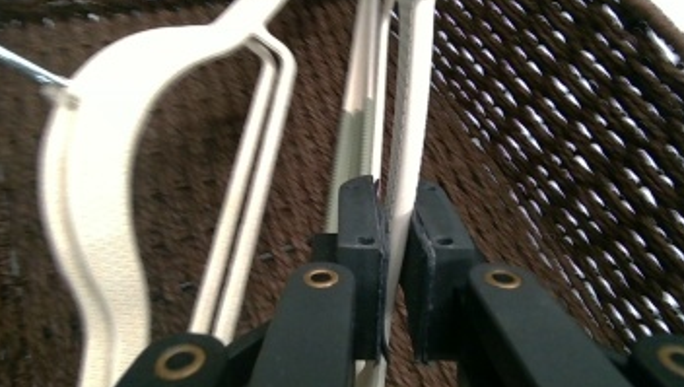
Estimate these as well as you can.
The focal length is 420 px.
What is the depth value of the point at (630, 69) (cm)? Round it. approx. 17 cm
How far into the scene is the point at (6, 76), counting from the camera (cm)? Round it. approx. 22 cm
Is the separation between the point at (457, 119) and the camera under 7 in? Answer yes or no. no
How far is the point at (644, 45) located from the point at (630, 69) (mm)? approx. 10 mm
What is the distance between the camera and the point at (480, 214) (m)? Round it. approx. 0.24 m
